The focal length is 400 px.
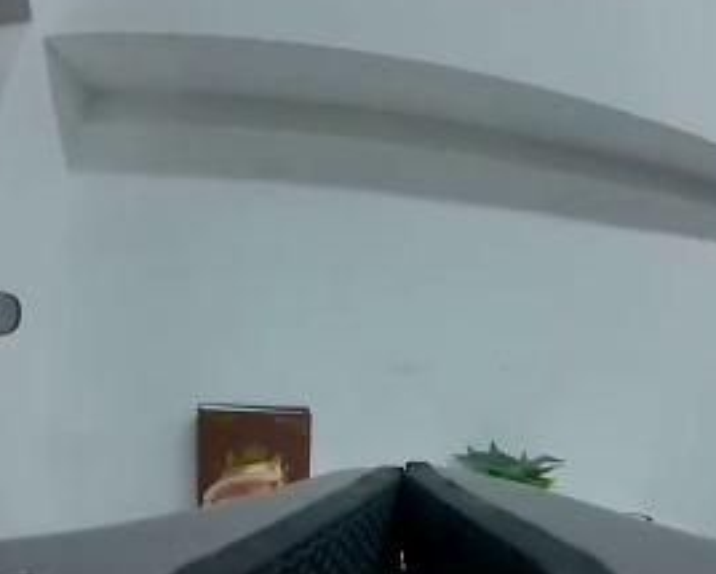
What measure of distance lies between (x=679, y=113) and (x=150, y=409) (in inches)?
40.41

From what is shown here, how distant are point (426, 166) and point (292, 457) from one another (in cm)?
50.5

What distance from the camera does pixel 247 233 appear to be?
615mm

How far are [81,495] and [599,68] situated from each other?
108.1cm

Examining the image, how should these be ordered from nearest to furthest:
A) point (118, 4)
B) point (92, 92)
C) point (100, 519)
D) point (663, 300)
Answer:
point (118, 4)
point (100, 519)
point (92, 92)
point (663, 300)

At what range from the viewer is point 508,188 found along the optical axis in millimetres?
680

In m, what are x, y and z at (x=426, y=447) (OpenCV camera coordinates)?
(0.103, 0.253, 0.607)

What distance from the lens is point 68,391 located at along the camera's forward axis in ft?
1.808

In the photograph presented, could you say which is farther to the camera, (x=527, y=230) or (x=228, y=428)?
(x=527, y=230)

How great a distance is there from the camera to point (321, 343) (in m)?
0.608

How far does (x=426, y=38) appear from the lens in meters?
0.515

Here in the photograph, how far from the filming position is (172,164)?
613 millimetres

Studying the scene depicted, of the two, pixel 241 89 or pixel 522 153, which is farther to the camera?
pixel 522 153

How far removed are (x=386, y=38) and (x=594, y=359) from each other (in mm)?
644

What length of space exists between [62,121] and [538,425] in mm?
931

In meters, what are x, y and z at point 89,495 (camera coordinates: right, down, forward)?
(-0.415, 0.319, 0.534)

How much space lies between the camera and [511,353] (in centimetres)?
64.2

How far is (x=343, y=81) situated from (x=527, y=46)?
297 millimetres

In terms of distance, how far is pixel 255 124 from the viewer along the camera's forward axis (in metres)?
0.636

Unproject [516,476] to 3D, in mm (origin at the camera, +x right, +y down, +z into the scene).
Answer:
(217, 270, 513)

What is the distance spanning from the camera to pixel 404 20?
20.28 inches

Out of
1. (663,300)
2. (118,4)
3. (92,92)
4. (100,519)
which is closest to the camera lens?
(118,4)

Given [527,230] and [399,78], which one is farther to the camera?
[527,230]
